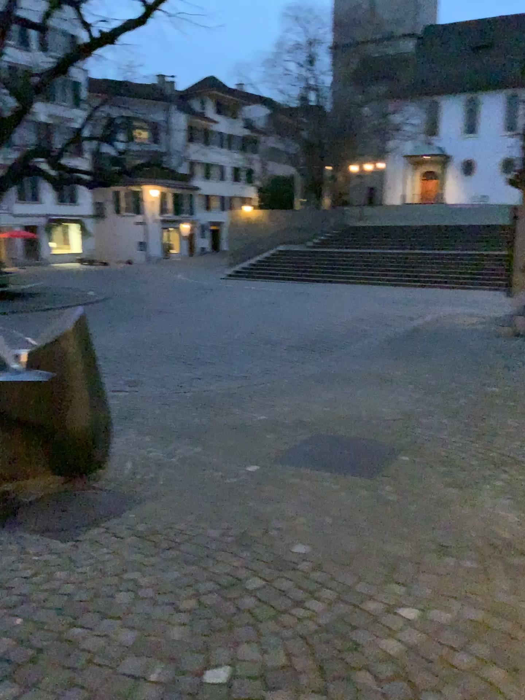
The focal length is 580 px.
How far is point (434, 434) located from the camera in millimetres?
4719

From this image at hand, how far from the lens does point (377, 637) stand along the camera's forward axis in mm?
2186

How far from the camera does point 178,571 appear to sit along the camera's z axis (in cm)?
268

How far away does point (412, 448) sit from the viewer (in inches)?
175

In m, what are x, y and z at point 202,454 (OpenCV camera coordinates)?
(-0.46, 0.87, 4.54)

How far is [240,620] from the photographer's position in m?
2.29

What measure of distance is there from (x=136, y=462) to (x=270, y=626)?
2.37 metres

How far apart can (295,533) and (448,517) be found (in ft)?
2.89

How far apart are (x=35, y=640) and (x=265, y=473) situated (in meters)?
2.11

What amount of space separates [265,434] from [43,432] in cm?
182

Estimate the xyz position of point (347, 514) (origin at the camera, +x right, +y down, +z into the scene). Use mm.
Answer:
(496, 991, 3350)

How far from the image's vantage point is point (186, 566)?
8.96 ft

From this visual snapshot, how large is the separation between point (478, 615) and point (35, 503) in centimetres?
265

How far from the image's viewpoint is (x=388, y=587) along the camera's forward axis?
2.54 meters

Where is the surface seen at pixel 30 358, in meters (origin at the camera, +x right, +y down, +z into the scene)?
(-1.60, 0.11, 4.01)

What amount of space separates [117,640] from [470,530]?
1.88 metres

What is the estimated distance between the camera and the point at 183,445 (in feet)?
15.6

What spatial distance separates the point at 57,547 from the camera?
2.99m
